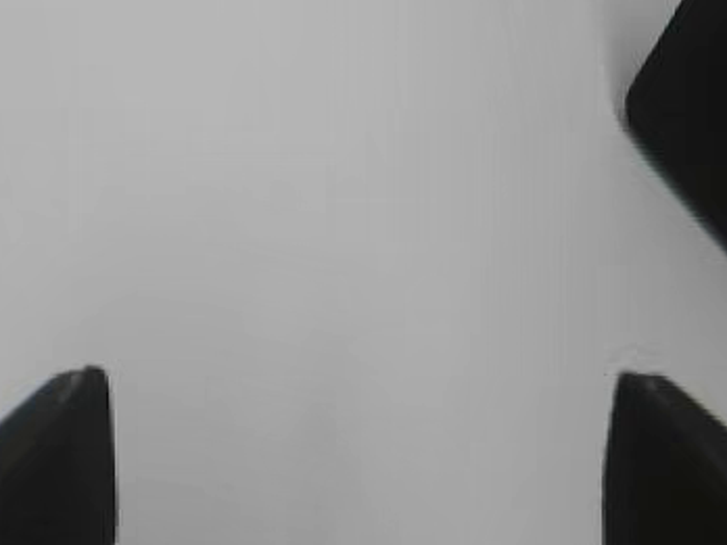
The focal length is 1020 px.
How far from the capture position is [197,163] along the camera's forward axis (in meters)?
0.488

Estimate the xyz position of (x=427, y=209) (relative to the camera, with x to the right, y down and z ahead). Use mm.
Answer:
(30, -29, 479)

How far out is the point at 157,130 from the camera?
0.501m

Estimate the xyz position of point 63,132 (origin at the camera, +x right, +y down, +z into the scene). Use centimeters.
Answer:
(-14.7, -6.8, 49.6)

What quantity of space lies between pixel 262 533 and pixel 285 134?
0.676ft

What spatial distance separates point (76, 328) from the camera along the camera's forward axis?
42.5 cm

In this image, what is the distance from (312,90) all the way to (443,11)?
103mm

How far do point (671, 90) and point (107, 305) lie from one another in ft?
0.877

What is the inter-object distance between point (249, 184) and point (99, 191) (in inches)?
2.74

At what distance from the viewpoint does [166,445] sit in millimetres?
395

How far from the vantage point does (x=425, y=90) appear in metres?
0.532

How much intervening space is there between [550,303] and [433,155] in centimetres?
10.0

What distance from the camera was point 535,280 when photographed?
1.497ft

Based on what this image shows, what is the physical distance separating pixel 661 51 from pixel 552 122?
7.2cm

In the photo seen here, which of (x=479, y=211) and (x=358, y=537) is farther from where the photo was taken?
(x=479, y=211)

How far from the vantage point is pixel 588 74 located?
1.798 ft

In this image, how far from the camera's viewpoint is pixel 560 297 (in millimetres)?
451

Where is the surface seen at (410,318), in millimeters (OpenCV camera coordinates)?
(20, 19, 439)

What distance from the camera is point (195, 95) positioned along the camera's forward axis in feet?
1.702
